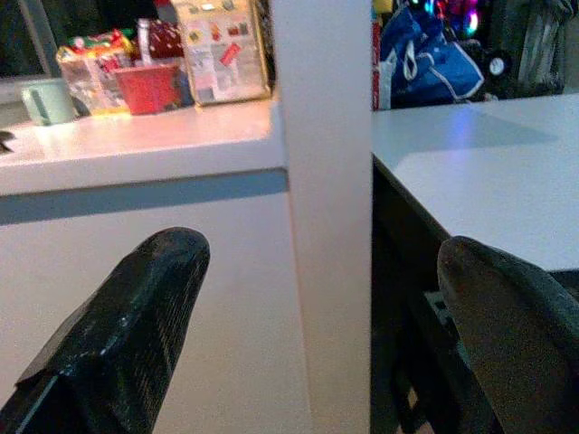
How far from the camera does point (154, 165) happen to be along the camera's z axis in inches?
15.43

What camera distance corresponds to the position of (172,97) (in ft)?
2.235

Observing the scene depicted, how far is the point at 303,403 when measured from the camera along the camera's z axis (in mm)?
595

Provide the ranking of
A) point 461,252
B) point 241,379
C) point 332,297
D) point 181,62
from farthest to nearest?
1. point 181,62
2. point 241,379
3. point 332,297
4. point 461,252

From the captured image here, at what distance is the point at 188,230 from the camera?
0.094m

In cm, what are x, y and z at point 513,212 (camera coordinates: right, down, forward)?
(22.1, -0.5, 36.9)

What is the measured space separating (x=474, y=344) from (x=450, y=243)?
0.087ft

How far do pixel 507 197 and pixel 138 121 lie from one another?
545 millimetres

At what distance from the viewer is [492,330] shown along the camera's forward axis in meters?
0.078

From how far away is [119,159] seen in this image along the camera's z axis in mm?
389

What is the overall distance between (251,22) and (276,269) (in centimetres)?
44.5

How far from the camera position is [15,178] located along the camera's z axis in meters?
0.393

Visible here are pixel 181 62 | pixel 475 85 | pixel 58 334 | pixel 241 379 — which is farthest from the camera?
pixel 475 85

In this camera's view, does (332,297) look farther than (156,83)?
No

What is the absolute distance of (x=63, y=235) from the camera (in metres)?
0.436

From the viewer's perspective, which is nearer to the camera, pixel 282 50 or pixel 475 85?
pixel 282 50

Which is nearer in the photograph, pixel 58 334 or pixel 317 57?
pixel 58 334

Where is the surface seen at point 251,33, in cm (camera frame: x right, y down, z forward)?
(-7.5, -32.5, 64.4)

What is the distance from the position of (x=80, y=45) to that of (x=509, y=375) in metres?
0.919

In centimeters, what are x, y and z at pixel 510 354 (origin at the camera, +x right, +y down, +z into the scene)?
(4.3, 2.7, 7.3)

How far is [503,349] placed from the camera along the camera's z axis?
0.075 metres

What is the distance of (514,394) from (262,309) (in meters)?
0.449

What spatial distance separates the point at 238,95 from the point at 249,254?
35.6 centimetres
